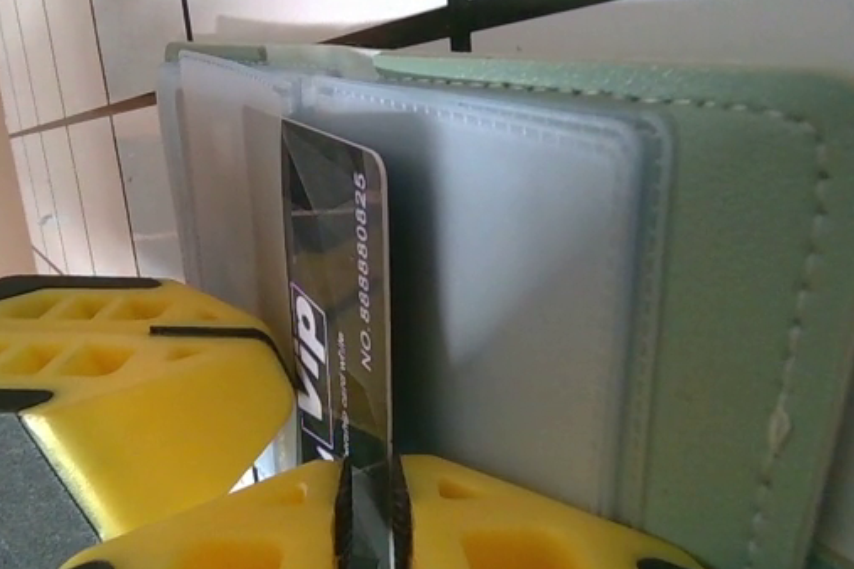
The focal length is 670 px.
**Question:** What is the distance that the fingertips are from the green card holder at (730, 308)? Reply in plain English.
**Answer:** The distance separating the green card holder at (730, 308) from the fingertips is 5.6 cm.

